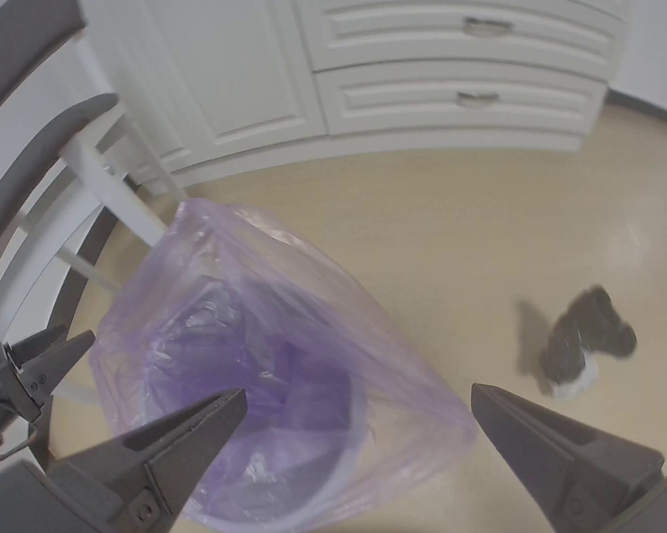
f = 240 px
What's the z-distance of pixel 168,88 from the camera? 51.0 centimeters
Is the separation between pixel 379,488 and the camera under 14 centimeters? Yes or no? no
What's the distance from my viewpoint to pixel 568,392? 24.0 centimeters
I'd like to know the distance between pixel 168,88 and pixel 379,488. 99.1 centimeters
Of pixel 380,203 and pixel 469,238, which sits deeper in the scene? pixel 380,203
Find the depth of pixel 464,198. 52.0 centimeters
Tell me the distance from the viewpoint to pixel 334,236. 54.8 centimeters
